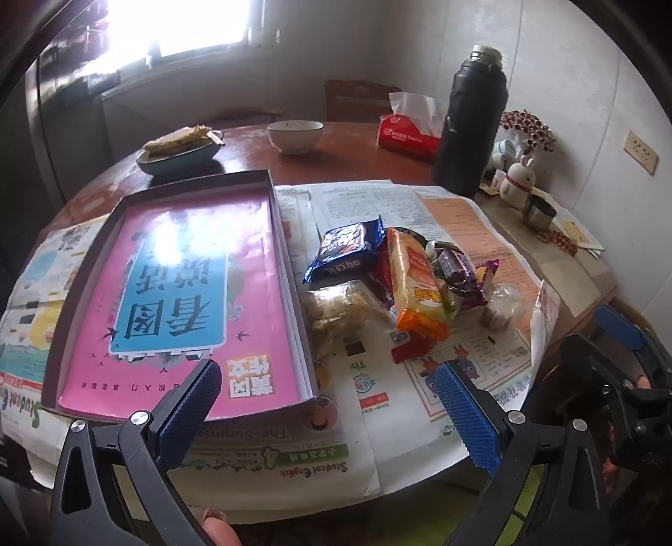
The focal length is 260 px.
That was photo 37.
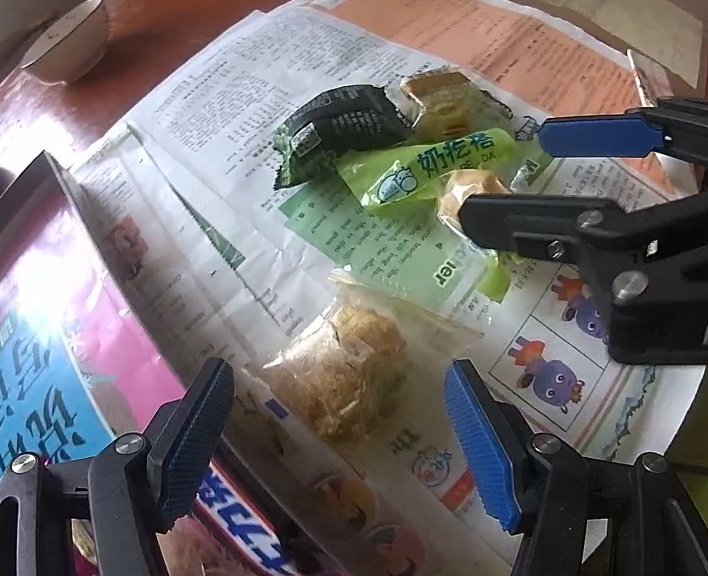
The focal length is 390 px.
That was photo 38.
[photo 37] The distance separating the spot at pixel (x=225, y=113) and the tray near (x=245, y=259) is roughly 1.235 m.
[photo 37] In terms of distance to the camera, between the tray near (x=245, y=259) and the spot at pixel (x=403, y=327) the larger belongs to the tray near (x=245, y=259).
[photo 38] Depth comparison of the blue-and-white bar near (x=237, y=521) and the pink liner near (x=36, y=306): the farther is the pink liner.
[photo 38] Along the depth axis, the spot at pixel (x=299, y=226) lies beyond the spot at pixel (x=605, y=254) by 0.104 m.
